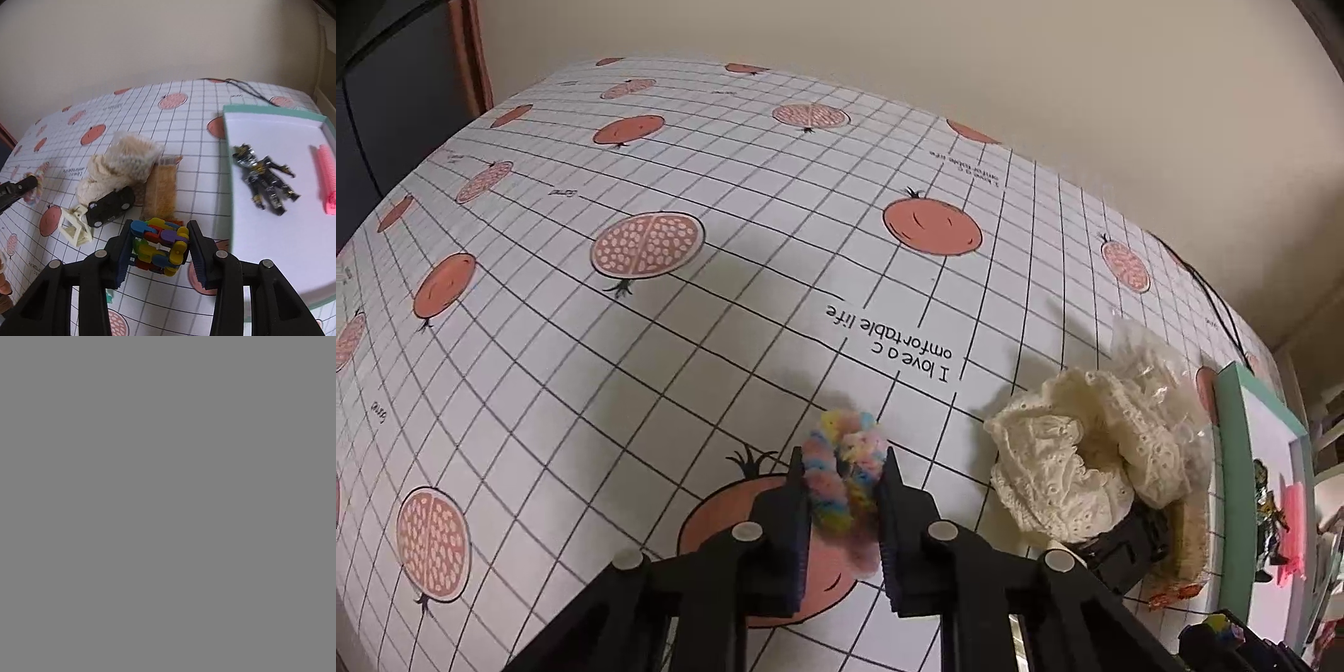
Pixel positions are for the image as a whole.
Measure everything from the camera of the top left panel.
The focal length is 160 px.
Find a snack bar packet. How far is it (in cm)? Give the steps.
Pixel: (161, 191)
Edges: (145, 185), (176, 189)
Apparent span = √((176 - 145)² + (189 - 185)²) = 31 px
Actual span ≈ 3.7 cm
Depth = focal length × actual span / apparent span = 160 × 3.7 / 31 = 19.1 cm
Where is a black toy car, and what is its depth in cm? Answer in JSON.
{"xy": [111, 207], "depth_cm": 19.1}
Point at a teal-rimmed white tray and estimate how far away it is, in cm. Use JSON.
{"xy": [246, 232], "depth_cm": 15.1}
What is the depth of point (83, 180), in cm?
22.2
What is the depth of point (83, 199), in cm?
20.4
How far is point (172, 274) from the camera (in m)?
0.10
